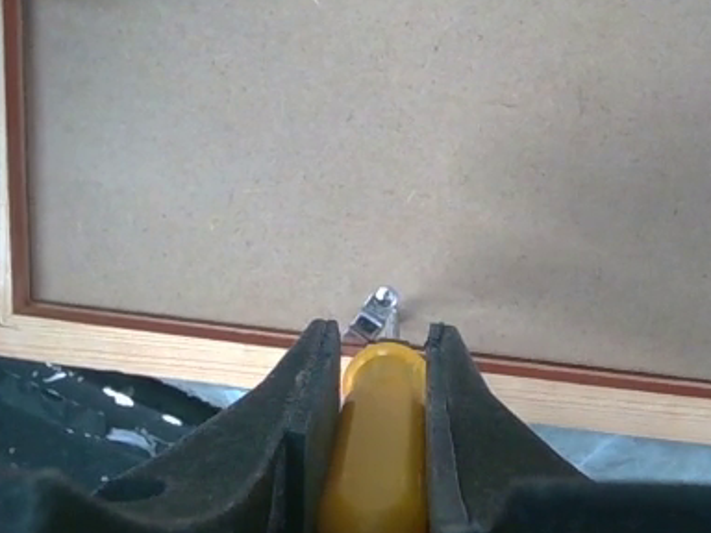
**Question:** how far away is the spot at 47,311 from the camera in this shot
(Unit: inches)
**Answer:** 9.6 in.

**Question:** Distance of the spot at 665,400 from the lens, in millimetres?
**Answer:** 222 mm.

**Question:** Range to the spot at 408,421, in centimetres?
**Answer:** 9.5 cm.

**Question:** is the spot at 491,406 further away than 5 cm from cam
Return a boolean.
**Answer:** True

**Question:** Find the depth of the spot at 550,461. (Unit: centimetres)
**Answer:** 8.1 cm.

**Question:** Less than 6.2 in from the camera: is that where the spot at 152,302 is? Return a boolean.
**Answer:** False

